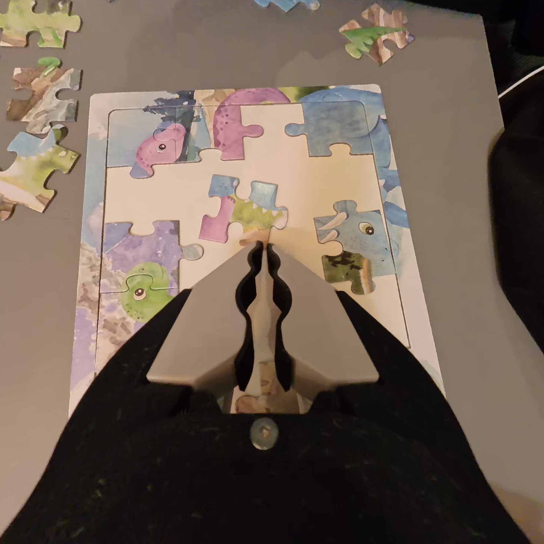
Prompt: I'd like the distance from the camera to the puzzle tray at (x=394, y=324).
(a) 31.1 centimetres
(b) 15.2 centimetres
Response: b

Prompt: Answer this for the image: the spot at pixel (x=320, y=371) closer to the camera than the spot at pixel (x=178, y=197)?
(a) No
(b) Yes
Response: b

Prompt: In this image, is the green dinosaur at (x=143, y=293) over 30 centimetres away from the camera?
(a) No
(b) Yes
Response: a

Prompt: How far from the camera would you say the pink dinosaur at (x=155, y=143) is?
(a) 4.0 centimetres
(b) 6.4 centimetres
(c) 16.7 centimetres
(d) 10.4 centimetres
Response: c

